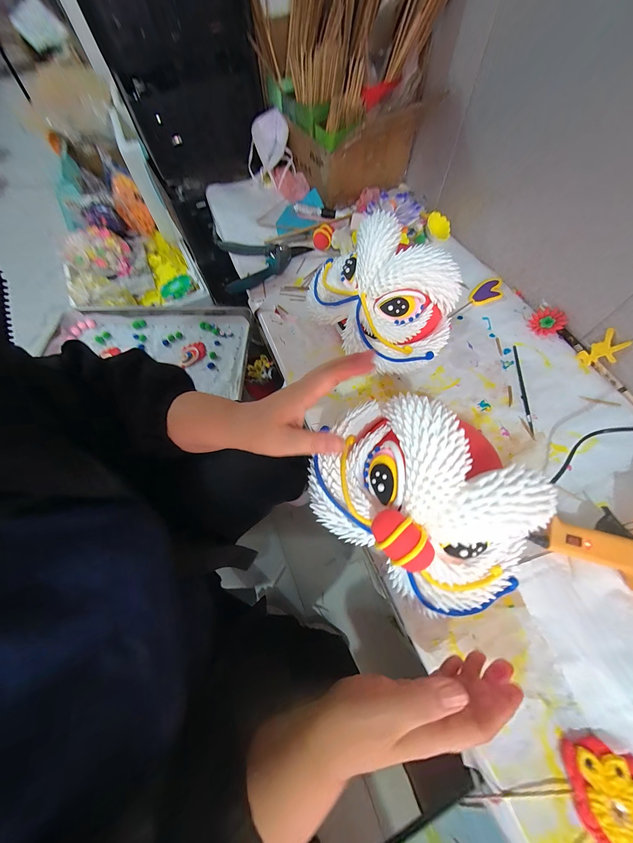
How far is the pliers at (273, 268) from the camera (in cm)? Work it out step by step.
Edge pixels: (216, 240), (311, 248)
Real size parallel to the image plane ≈ 18.4 cm
Apparent size = sqrt((311 - 216)^2 + (248 - 240)^2) = 95 px
Focal length ≈ 280 px
Distance = focal length * real size / apparent size = 280 * 18.4 / 95 = 54.2 cm
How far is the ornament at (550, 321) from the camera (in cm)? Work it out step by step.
Edge pixels: (527, 321), (567, 321)
Real size parallel to the image plane ≈ 6.5 cm
Apparent size = 567 - 527 = 40 px
Distance = focal length * real size / apparent size = 280 * 6.5 / 40 = 45.5 cm
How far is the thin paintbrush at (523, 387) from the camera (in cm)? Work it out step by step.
Edge pixels: (513, 346), (533, 438)
Real size parallel to the image plane ≈ 14.0 cm
Apparent size = sqrt((533 - 513)^2 + (438 - 346)^2) = 94 px
Distance = focal length * real size / apparent size = 280 * 14.0 / 94 = 41.7 cm
